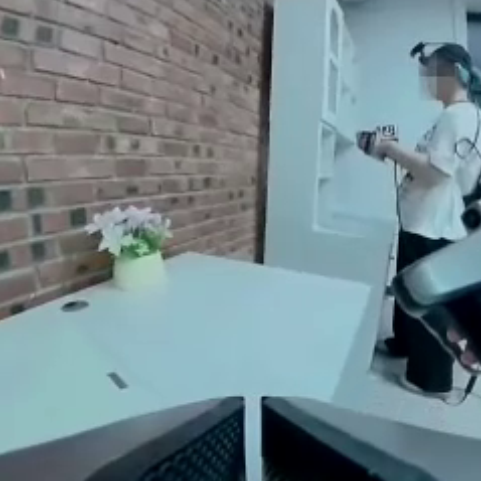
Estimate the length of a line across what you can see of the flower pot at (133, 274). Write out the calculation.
Real span: about 11.8 cm
Edges: (113, 274), (163, 268)
Span in the image = sqrt((163 - 113)^2 + (274 - 268)^2) = 50 px
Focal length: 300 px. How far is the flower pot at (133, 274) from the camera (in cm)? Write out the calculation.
Distance = focal length * real span / span in the image = 300 * 11.8 / 50 = 70.8 cm
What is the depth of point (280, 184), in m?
1.399
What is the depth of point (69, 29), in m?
0.524
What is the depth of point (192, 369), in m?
0.420
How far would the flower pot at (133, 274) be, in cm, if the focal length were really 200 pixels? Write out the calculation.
Distance = focal length * real span / span in the image = 200 * 11.8 / 50 = 47.2 cm
